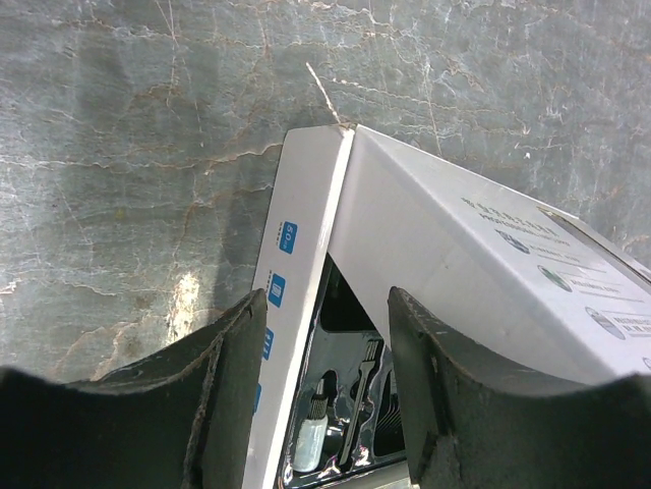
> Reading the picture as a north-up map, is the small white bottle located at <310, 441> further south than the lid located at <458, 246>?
yes
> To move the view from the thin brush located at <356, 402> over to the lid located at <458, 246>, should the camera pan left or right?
right
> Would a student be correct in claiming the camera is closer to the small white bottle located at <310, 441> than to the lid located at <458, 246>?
no
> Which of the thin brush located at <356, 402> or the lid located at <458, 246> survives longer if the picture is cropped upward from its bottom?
the lid
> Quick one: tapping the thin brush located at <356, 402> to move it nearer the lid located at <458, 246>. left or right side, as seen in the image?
left
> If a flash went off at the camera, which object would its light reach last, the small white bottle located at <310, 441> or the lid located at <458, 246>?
the small white bottle
